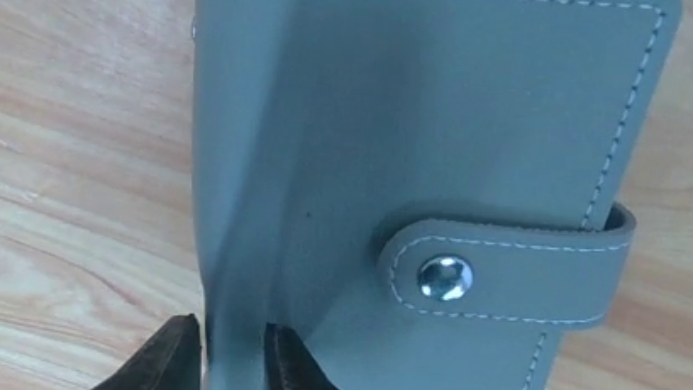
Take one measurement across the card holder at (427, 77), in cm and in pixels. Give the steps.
True size ~ 7.4 cm
Edges: (193, 183), (613, 196)
Apparent size = sqrt((613 - 193)**2 + (196 - 183)**2) = 420 px
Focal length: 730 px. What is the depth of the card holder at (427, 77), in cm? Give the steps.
Distance = focal length * true size / apparent size = 730 * 7.4 / 420 = 12.9 cm
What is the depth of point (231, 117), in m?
0.13
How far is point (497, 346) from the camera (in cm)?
14.2
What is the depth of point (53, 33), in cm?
14.2
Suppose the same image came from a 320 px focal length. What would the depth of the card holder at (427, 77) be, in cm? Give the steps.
Distance = focal length * true size / apparent size = 320 * 7.4 / 420 = 5.6 cm
